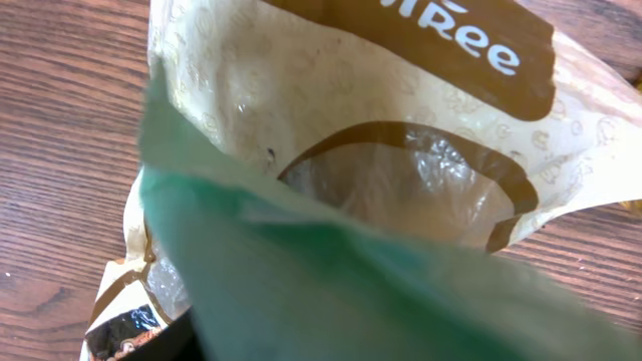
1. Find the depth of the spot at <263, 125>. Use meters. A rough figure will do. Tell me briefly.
Looking through the camera, the spot at <263, 125> is about 0.12 m away.
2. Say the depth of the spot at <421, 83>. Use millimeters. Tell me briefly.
The depth of the spot at <421, 83> is 111 mm.
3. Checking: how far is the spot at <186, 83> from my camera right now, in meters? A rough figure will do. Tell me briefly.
The estimated depth of the spot at <186, 83> from the camera is 0.11 m.
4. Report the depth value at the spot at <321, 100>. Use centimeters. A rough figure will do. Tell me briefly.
The range from the camera to the spot at <321, 100> is 12 cm.
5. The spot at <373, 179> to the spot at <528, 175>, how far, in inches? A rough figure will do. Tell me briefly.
distance from the spot at <373, 179> to the spot at <528, 175> is roughly 2 in
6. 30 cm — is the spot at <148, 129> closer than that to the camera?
Yes.
